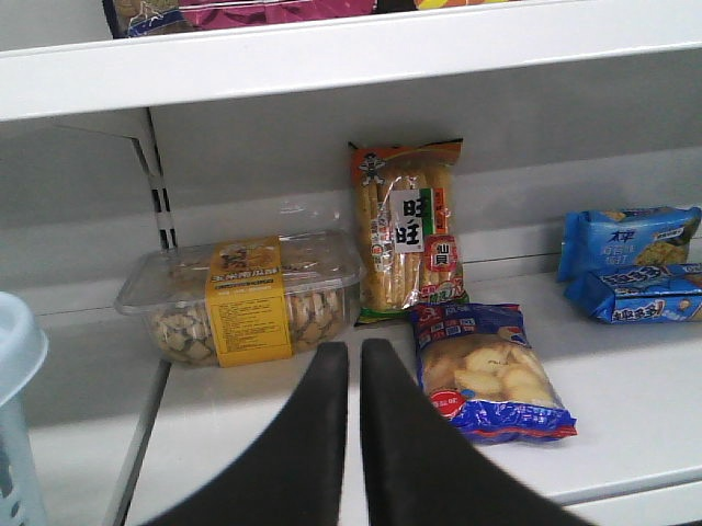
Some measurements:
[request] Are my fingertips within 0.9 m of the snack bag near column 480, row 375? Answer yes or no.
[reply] yes
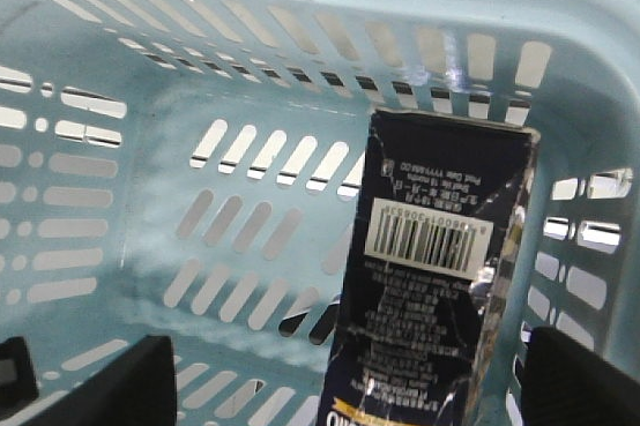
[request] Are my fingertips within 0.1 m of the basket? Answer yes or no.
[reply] no
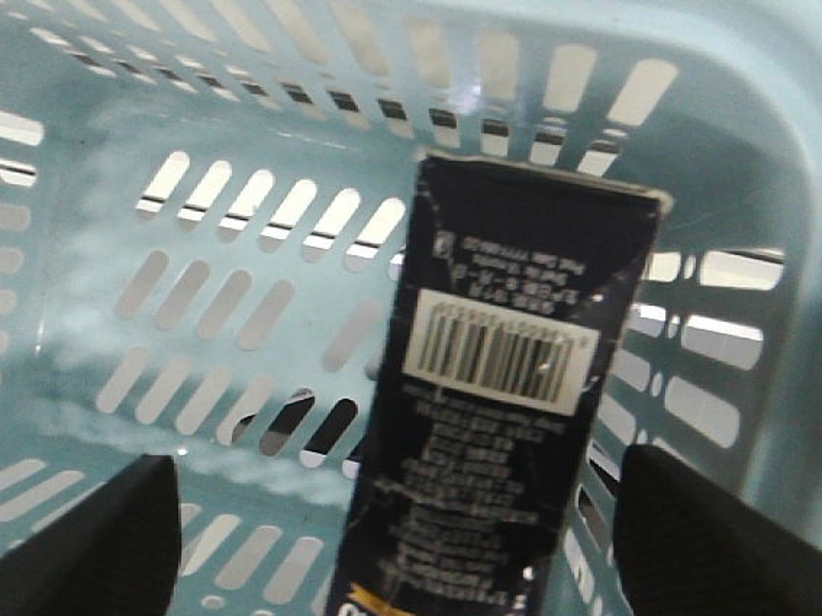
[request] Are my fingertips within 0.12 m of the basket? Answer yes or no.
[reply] no
